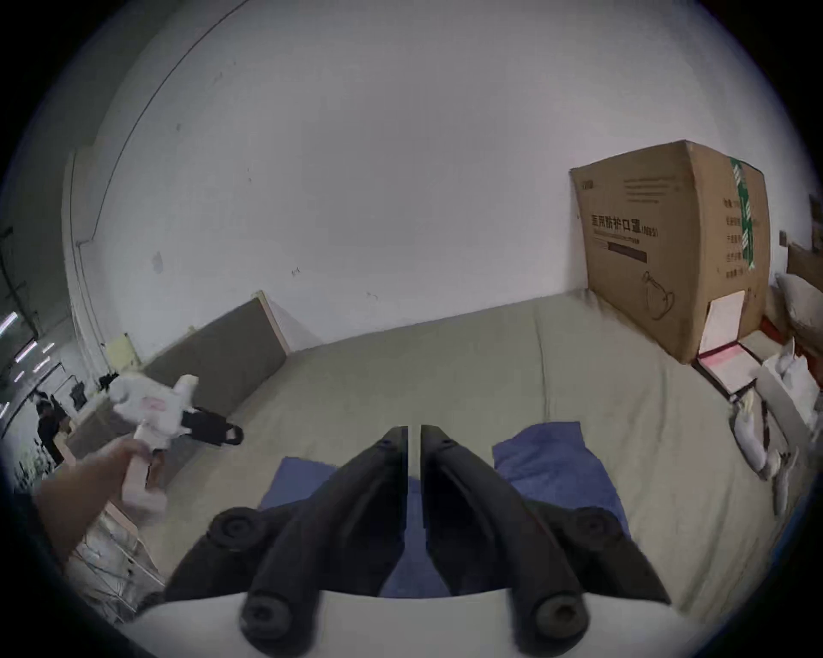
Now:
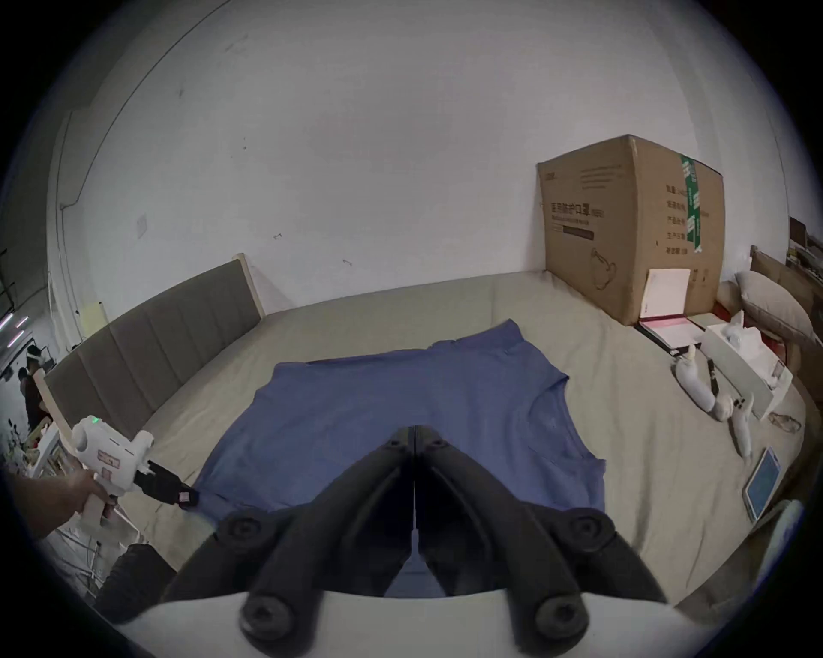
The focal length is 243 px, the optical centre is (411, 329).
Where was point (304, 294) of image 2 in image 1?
[330, 331]
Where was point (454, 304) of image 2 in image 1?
[496, 345]
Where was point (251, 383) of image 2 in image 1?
[279, 448]
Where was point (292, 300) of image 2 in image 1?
[318, 337]
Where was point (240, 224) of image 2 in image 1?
[255, 259]
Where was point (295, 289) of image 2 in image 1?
[320, 326]
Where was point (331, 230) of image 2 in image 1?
[352, 262]
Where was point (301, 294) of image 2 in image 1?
[326, 330]
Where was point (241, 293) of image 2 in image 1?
[263, 333]
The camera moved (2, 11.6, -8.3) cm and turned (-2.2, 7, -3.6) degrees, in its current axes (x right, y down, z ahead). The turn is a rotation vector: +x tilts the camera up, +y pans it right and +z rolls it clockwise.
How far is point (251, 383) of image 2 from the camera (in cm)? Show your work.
Match in image 1: (279, 448)
Lens distortion: too large to triangulate
Depth by eye ≈ 57.2 cm
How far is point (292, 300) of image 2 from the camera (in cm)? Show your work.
Match in image 1: (318, 337)
Lens distortion: too large to triangulate
Depth by eye ≈ 119.4 cm
